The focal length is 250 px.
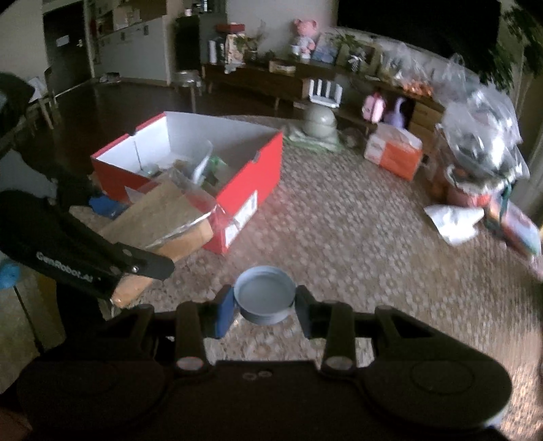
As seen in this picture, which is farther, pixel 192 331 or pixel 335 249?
pixel 335 249

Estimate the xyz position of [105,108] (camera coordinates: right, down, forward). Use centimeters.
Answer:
(-195.2, -149.9, 235.5)

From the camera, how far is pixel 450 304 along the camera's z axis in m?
0.309

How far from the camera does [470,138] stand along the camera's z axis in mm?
344

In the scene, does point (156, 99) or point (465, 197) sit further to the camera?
point (156, 99)

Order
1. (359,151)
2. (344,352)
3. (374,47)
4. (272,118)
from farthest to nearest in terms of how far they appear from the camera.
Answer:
(374,47)
(272,118)
(359,151)
(344,352)

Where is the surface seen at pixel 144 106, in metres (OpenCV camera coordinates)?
(-1.295, -1.331, 2.239)

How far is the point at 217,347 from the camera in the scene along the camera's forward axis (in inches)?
10.60

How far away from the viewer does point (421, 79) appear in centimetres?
124.1

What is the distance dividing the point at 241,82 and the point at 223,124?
1.972 metres

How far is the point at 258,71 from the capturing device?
1.862m

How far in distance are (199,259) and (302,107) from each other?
2055mm

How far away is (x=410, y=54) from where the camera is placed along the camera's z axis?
1.172m

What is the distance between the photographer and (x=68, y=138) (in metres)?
1.871

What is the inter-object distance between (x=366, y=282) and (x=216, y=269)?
21.3cm

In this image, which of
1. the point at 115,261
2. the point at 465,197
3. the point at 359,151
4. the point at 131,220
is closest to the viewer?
the point at 115,261

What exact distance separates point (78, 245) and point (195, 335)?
0.088 m

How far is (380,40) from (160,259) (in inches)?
82.27

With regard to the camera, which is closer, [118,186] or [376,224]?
[118,186]

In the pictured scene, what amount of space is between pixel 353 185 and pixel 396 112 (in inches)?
53.00

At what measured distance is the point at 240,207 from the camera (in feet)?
1.165

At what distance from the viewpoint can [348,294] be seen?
324mm

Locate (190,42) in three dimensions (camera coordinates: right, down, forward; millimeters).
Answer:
(-786, -1977, 2011)
